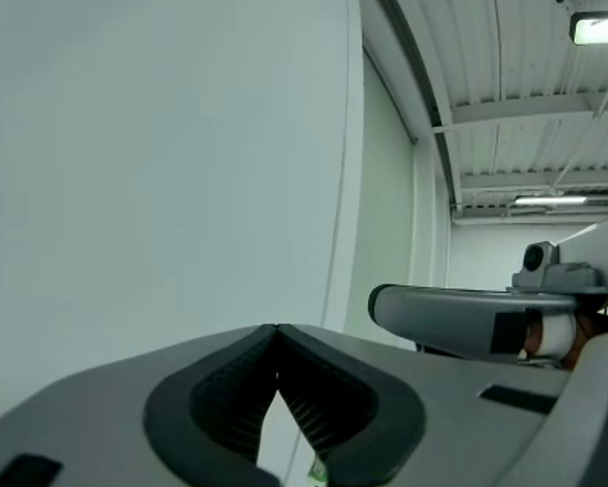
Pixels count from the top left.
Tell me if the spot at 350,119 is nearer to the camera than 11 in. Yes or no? No.
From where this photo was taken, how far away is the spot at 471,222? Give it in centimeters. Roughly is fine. Around 444 cm.
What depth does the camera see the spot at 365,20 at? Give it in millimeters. Around 960 mm.
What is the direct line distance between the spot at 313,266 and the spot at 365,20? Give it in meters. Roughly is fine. Around 1.46 m.
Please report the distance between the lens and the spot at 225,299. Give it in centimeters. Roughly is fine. Around 27 cm.
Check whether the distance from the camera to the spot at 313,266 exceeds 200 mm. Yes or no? Yes.
